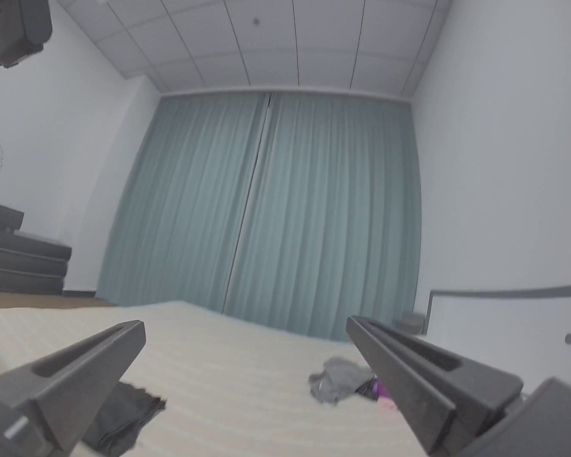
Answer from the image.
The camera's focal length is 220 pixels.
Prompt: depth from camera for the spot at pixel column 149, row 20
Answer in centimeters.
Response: 136.2

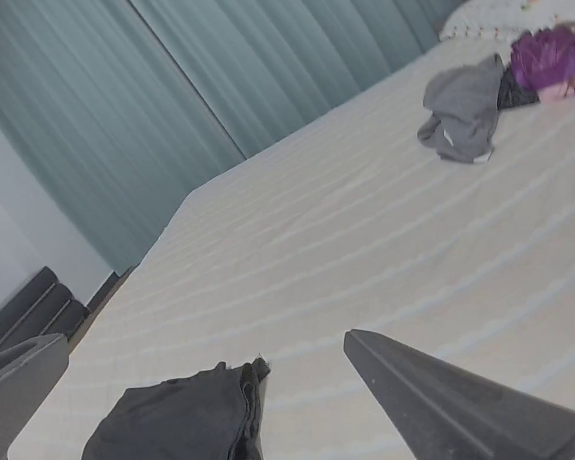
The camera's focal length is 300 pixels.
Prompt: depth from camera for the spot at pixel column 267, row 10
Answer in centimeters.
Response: 135.9

